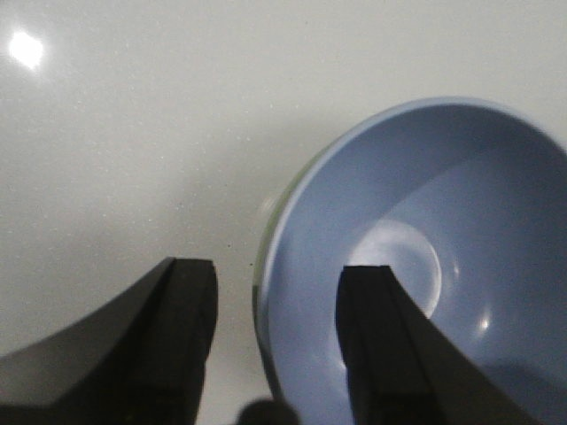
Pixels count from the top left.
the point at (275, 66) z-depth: 214mm
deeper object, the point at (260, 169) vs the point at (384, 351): the point at (260, 169)
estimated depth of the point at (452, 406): 68mm
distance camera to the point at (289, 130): 213mm
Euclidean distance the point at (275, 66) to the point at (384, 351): 162mm
